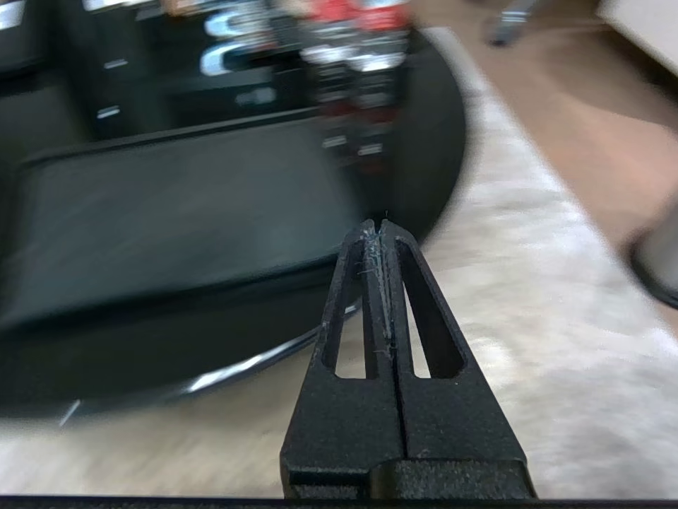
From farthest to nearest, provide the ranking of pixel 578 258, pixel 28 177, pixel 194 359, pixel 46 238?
pixel 578 258, pixel 28 177, pixel 46 238, pixel 194 359

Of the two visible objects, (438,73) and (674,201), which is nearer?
(438,73)

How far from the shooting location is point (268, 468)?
700mm

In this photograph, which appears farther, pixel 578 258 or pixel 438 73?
pixel 578 258

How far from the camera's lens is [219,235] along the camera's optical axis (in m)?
0.430

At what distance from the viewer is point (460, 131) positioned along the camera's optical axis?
21.10 inches

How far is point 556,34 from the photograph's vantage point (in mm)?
1730

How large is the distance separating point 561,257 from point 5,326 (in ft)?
3.298

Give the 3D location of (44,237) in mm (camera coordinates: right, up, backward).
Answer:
(-279, 16, -432)

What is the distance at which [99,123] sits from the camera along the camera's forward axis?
0.549 m

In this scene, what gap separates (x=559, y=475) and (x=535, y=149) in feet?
2.930

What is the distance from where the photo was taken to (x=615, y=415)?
0.763 m

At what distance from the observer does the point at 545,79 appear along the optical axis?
5.029ft

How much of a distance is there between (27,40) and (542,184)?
1111 mm

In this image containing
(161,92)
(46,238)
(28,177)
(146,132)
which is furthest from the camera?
(161,92)

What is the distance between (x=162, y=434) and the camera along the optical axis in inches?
28.96

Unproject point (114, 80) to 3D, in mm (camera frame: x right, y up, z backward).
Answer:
(-300, 231, -612)

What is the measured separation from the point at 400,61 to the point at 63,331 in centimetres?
52.7

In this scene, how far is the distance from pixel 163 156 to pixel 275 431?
0.467m

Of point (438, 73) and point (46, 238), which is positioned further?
point (438, 73)

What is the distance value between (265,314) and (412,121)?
1.005 ft

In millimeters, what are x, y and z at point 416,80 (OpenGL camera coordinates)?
(102, 230, -611)

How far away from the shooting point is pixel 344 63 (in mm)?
637
